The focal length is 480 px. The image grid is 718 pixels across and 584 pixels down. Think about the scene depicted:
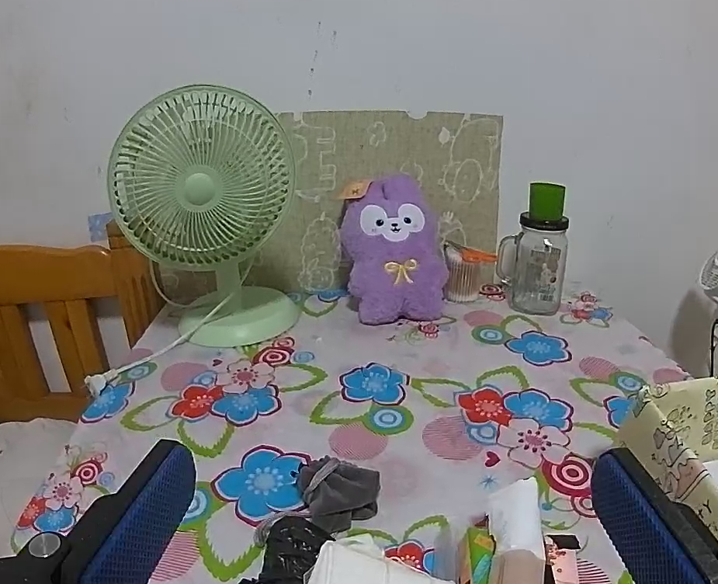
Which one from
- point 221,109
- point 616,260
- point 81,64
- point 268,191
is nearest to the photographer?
point 221,109

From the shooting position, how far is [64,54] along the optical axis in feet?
1.988

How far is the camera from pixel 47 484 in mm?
341

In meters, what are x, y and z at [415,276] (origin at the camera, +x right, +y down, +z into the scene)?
(0.076, -0.021, 0.643)

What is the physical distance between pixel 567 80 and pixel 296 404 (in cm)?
65.1

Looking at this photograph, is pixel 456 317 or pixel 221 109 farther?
pixel 456 317

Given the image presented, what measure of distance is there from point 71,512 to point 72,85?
0.644m

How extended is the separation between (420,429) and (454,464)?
0.185 feet

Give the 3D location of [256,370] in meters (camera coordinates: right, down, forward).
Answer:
(-0.119, 0.091, 0.541)

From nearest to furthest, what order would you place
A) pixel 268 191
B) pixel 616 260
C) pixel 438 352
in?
pixel 268 191 < pixel 438 352 < pixel 616 260

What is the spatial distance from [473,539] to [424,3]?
70.2 cm

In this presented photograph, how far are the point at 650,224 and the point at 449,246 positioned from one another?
40.8 cm

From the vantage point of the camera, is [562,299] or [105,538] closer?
[105,538]

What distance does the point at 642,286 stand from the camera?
0.821m

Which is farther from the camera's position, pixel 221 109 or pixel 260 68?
pixel 260 68

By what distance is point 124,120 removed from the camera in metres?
0.659

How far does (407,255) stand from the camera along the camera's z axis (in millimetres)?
645

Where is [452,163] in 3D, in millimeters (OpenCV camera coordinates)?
(145, -203, 727)

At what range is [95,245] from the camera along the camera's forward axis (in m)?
0.698

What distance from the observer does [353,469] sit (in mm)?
341

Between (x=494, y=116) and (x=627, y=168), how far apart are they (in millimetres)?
272

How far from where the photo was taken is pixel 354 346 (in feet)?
1.945

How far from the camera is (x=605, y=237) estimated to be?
0.782 m
